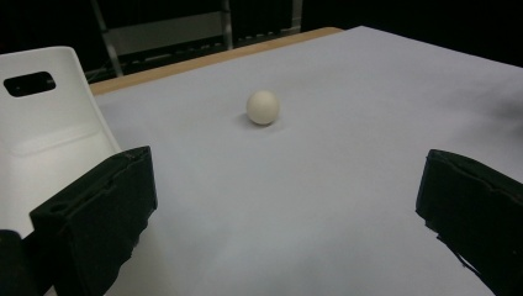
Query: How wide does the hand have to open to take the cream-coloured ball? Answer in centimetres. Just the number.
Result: 3.7
